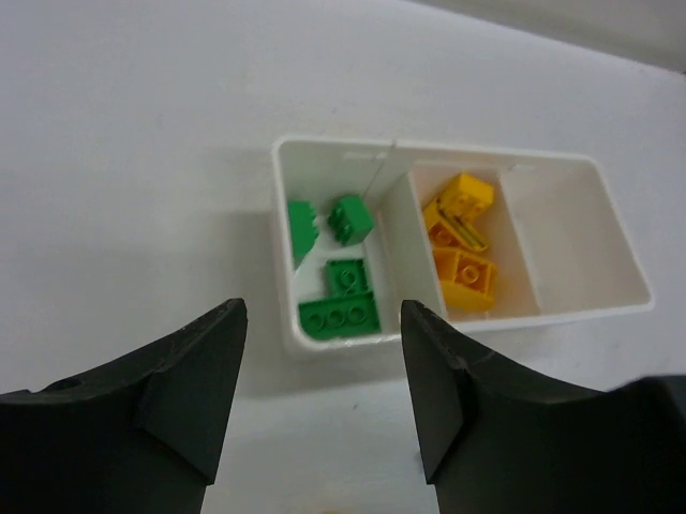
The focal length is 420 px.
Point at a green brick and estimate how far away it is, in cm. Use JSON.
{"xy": [351, 222], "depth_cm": 33.4}
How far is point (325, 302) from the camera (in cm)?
31.8
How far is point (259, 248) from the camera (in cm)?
33.8
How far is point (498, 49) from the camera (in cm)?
54.7
